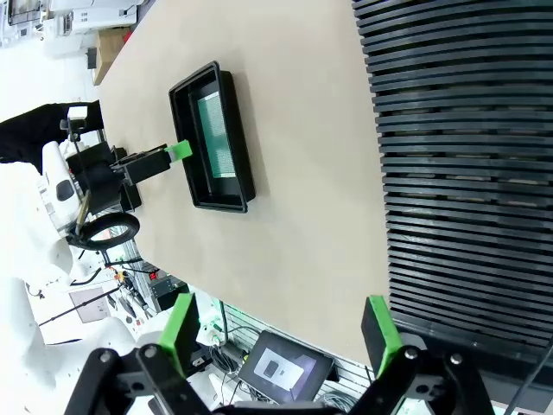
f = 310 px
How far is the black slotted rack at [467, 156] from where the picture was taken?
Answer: 18.4 centimetres
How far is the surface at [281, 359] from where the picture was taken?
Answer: 69.3 centimetres
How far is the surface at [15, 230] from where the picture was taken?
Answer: 28.4 centimetres
